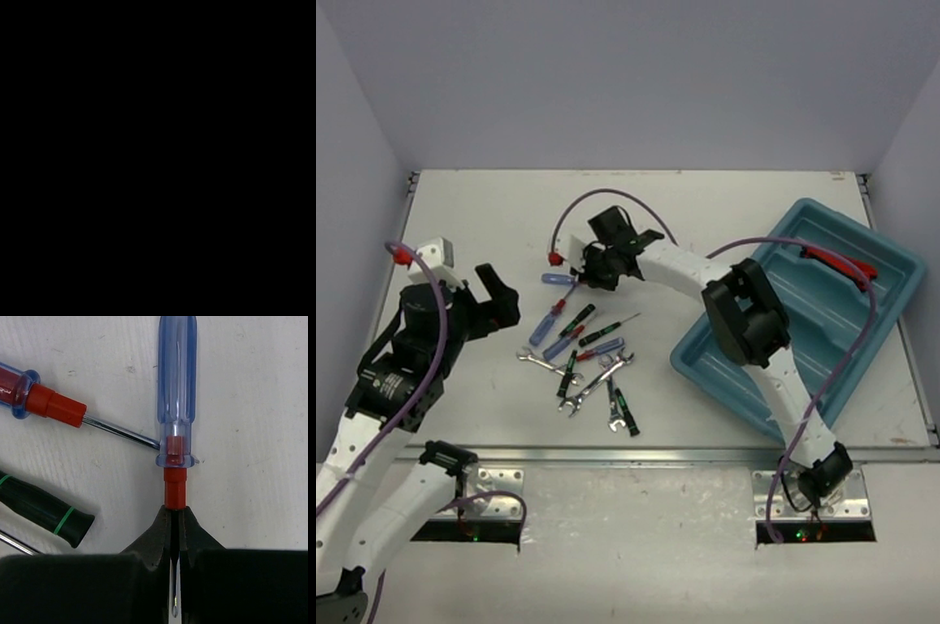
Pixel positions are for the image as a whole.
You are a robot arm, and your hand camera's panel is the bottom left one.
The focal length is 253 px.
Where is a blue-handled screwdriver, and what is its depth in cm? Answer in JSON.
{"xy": [175, 380], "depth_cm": 12.1}
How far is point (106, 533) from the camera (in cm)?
14.7
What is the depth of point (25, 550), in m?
0.14
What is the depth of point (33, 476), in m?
0.13
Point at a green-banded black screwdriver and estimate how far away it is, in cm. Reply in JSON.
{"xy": [27, 502], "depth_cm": 12.4}
